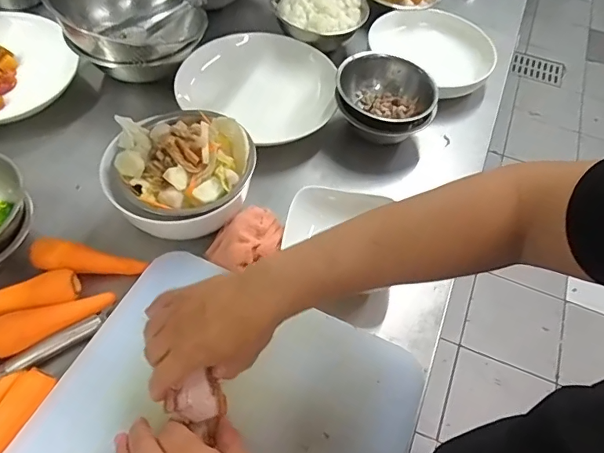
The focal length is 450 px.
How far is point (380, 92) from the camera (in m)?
0.665
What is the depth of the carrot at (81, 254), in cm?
54.8
